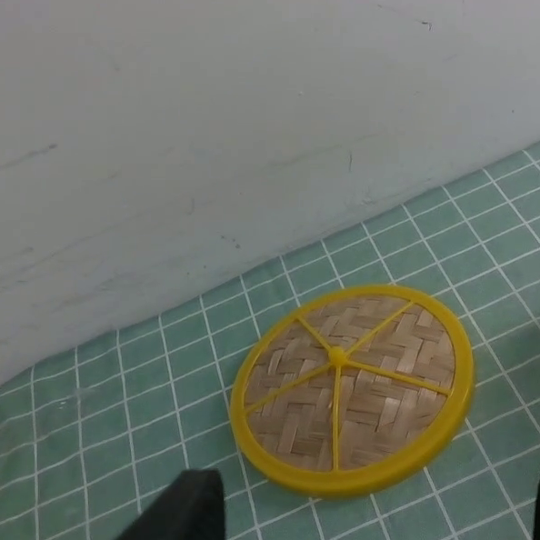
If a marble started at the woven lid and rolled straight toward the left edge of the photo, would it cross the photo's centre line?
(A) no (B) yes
B
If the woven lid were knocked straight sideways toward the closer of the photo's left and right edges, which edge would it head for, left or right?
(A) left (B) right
B
